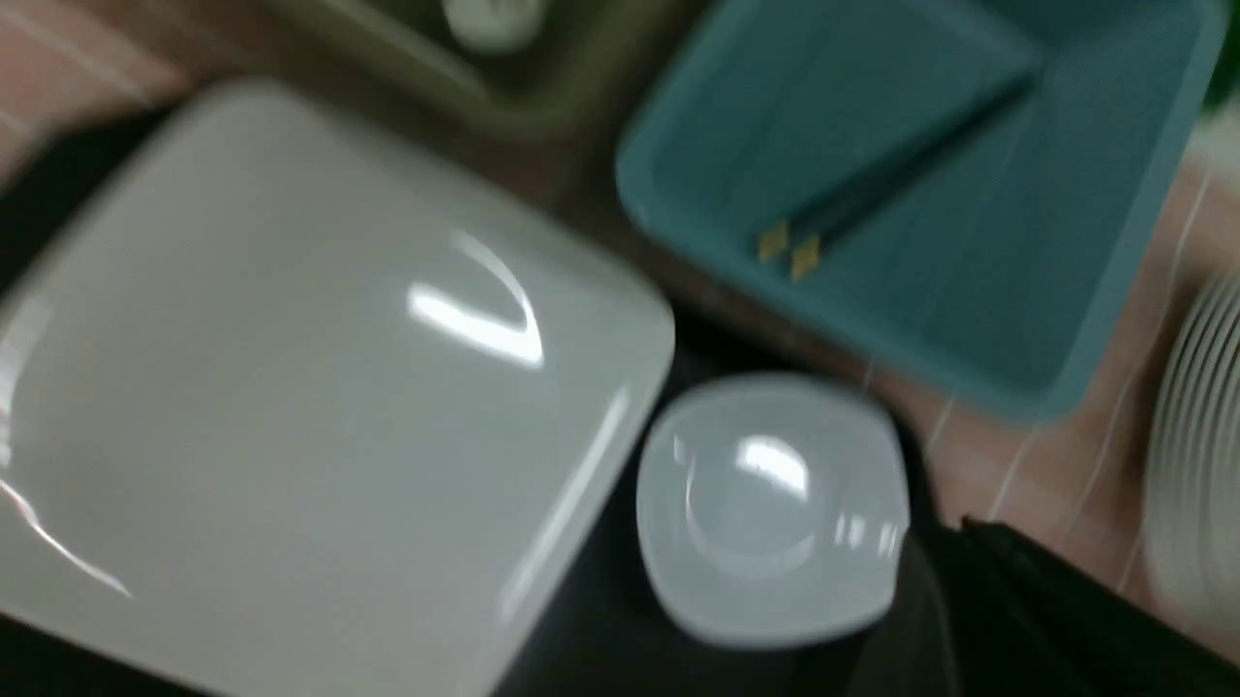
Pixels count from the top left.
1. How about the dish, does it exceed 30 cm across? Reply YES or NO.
NO.
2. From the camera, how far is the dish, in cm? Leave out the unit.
38.3
